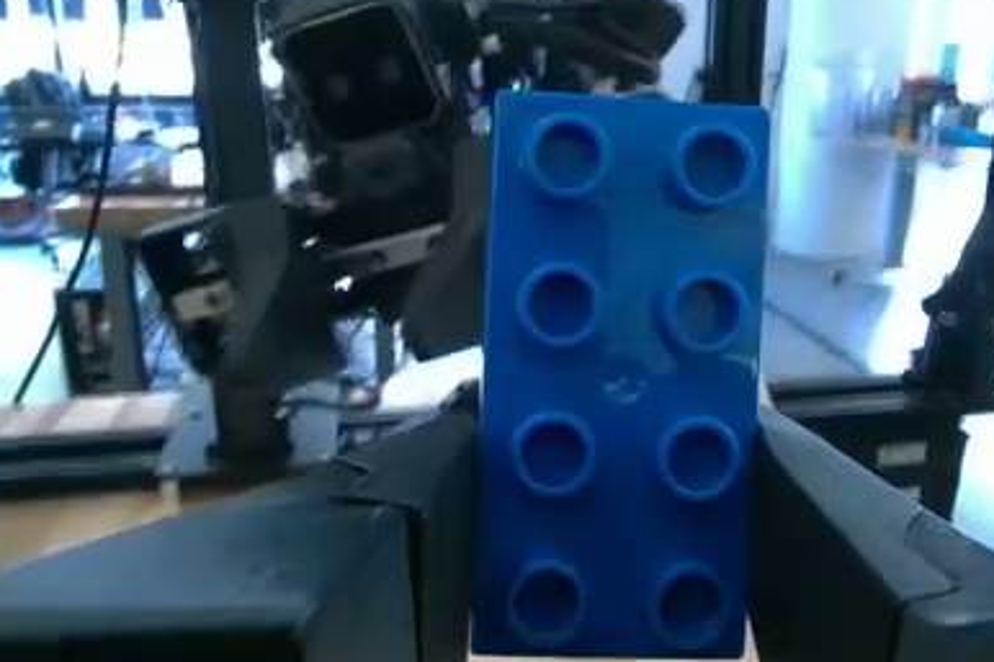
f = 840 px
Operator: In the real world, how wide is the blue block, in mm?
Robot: About 31 mm, judging by the image.
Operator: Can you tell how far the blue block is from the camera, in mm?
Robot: Around 93 mm.
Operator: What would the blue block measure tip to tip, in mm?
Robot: It's about 62 mm long.
